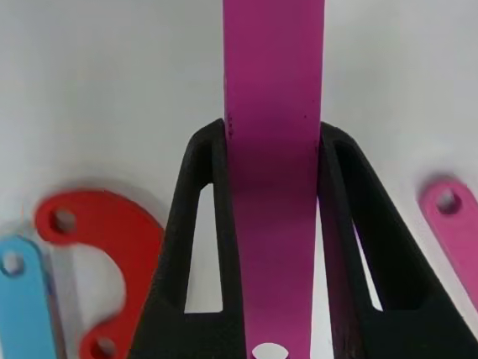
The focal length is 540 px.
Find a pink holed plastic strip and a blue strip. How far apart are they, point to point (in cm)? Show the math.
Pink holed plastic strip: pixel (457, 220), depth ~ 19.3 cm
Blue strip: pixel (20, 286), depth ~ 19.5 cm
Difference in the image plane ~ 15.9 cm
Depth difference = 19.5 - 19.3 = 0.2 cm
Distance = sqrt(difference in the image plane**2 + depth difference**2) = sqrt(15.9**2 + 0.2**2) = 15.9 cm
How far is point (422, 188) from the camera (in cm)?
19.8
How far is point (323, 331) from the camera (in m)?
0.21
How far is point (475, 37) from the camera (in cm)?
19.1
